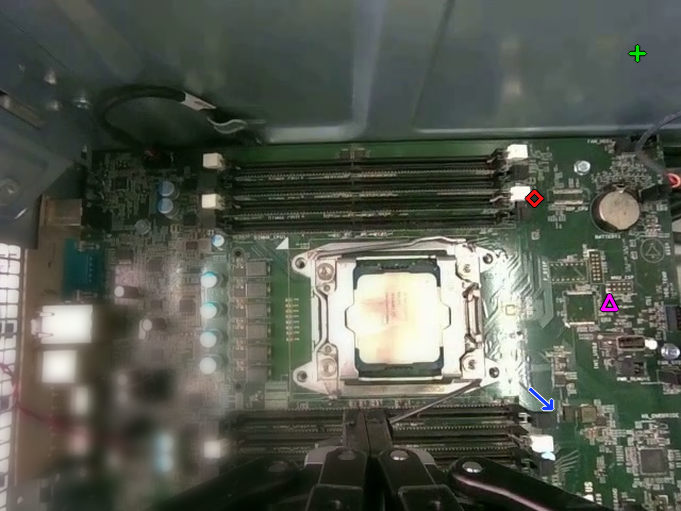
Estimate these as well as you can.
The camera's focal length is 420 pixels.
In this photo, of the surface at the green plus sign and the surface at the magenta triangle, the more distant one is the surface at the magenta triangle.
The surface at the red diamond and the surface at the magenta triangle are 64 millimetres apart.
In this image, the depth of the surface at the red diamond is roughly 216 millimetres.
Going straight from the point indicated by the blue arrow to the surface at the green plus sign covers 156 millimetres.
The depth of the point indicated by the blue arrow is 204 millimetres.
